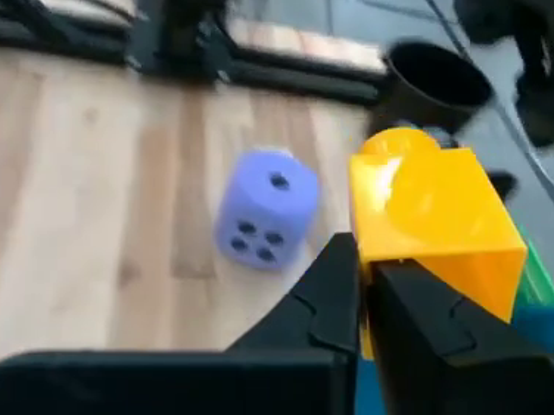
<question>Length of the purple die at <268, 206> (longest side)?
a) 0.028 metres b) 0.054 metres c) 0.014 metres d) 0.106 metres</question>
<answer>d) 0.106 metres</answer>
